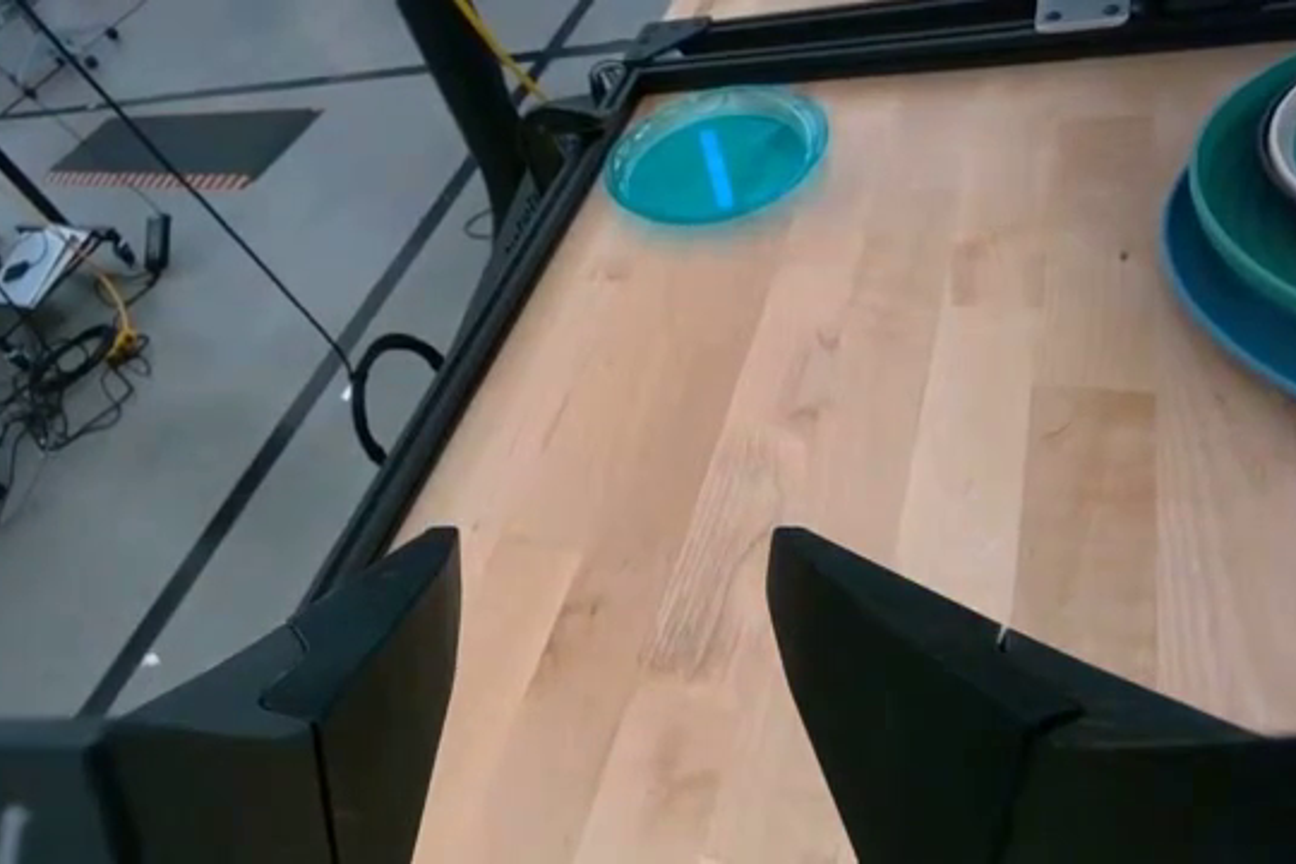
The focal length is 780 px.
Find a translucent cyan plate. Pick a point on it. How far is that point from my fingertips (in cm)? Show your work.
Where the fingertips would meet: at (618, 575), depth ≈ 11.0 cm
Translucent cyan plate: at (728, 145), depth ≈ 56.3 cm
Forward = object depth - fingertip depth = 56.3 - 11.0 = 45.3 cm
Right of the fingertips ≈ 12.2 cm
Down from the fingertips ≈ -23.3 cm
Straight-line distance = sqrt(forward^2 + right^2 + down^2) = sqrt(45.3^2 + 12.2^2 + (-23.3)^2) = 52.4 cm
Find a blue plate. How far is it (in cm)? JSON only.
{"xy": [1256, 332], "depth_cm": 33.1}
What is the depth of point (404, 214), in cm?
236.6
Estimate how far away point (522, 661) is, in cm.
36.9
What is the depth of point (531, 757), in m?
0.339
